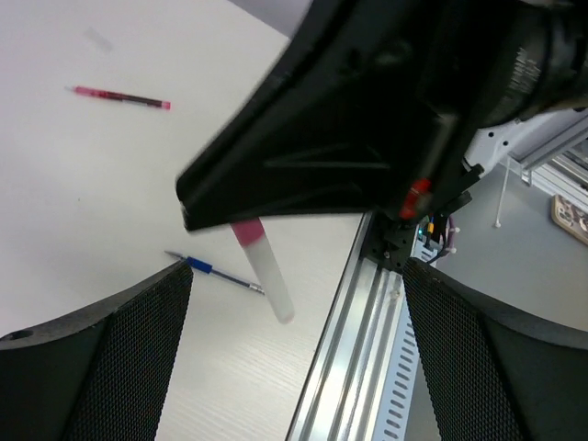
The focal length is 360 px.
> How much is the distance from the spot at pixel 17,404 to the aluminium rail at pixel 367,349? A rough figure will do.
approx. 42 cm
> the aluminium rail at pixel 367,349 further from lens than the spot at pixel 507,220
nope
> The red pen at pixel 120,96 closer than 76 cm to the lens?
yep
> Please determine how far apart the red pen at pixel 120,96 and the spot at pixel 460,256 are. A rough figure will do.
approx. 54 cm
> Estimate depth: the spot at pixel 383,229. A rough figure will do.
approx. 52 cm
